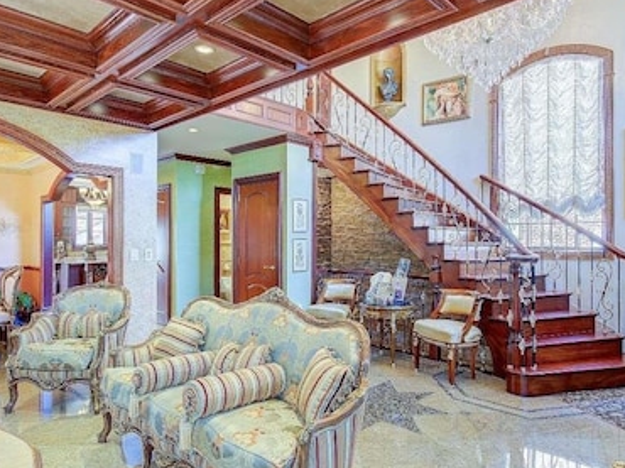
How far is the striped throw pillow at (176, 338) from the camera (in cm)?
312.9
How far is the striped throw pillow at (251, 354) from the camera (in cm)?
271.0
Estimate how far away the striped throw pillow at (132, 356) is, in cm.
315.8
